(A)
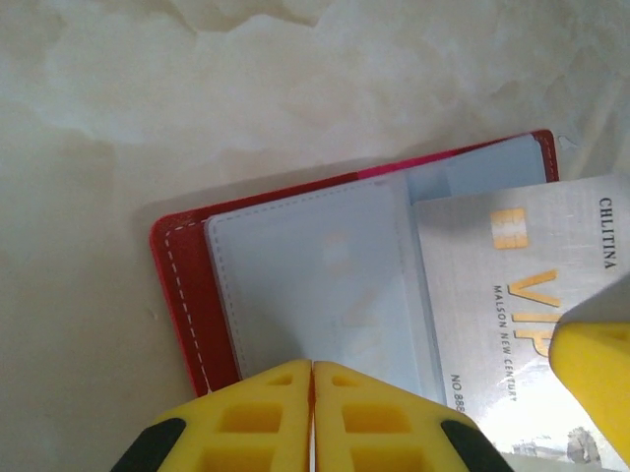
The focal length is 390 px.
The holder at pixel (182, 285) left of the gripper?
Yes
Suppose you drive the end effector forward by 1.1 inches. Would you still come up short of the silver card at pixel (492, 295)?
No
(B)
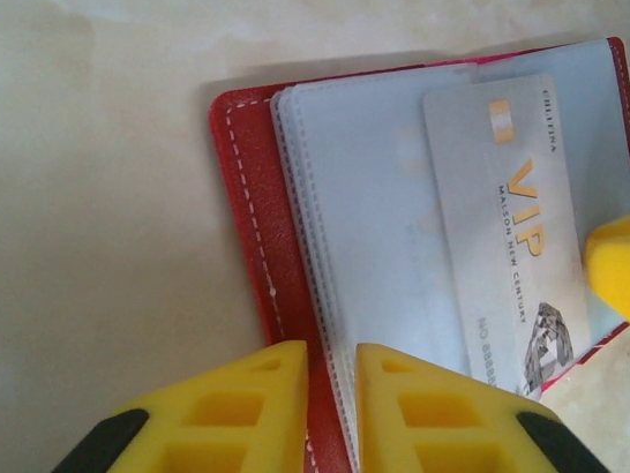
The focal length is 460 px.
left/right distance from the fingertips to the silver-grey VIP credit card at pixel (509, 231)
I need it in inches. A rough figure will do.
Estimate: 2 inches right.
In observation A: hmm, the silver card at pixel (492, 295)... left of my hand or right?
Easy: right.
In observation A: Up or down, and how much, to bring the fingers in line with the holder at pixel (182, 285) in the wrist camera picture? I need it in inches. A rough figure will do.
It's 1 inch up.
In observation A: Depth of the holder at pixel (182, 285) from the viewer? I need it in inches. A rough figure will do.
About 3 inches.
